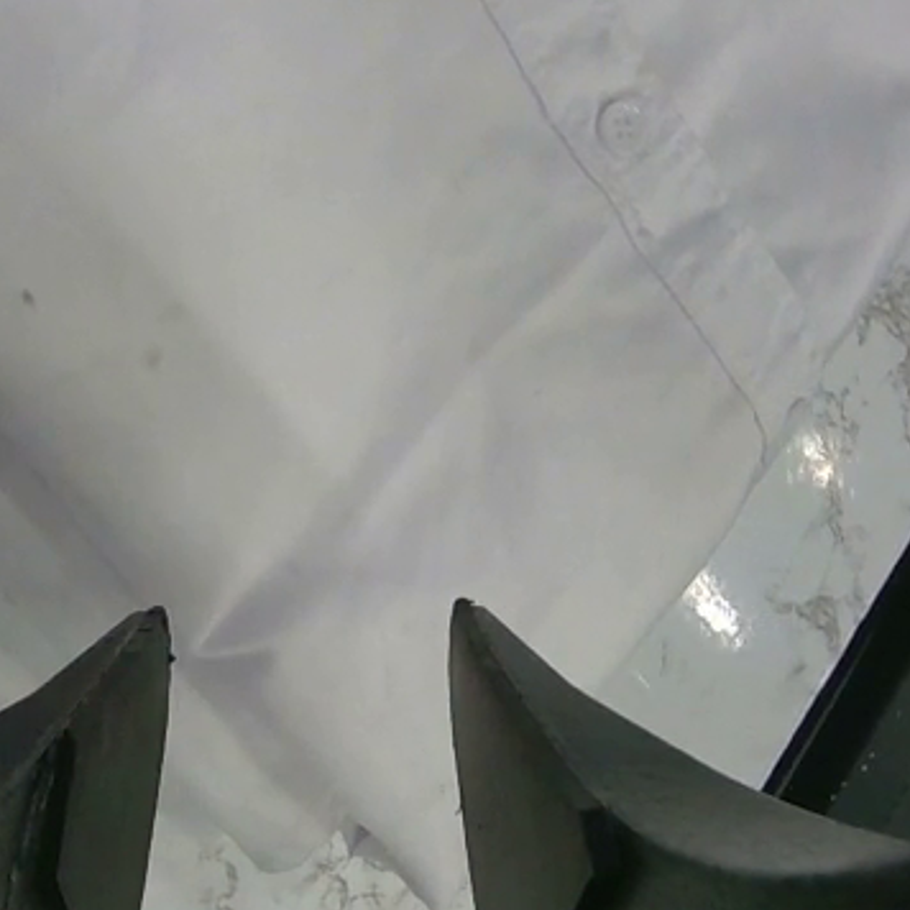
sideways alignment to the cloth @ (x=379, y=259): right by 1.3 centimeters
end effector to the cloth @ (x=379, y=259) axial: 7.1 centimeters
